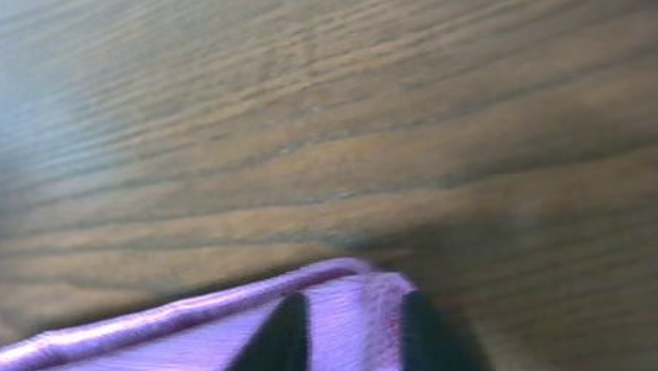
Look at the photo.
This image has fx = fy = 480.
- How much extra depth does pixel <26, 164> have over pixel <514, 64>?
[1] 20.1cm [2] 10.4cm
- [2] 10.4cm
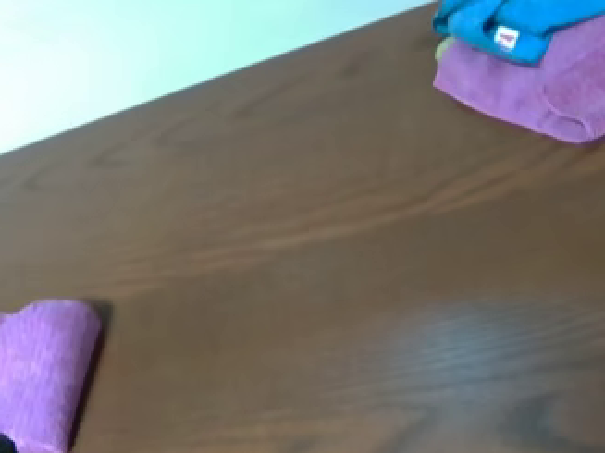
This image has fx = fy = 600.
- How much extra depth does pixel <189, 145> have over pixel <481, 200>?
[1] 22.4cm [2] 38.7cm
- [1] 22.4cm
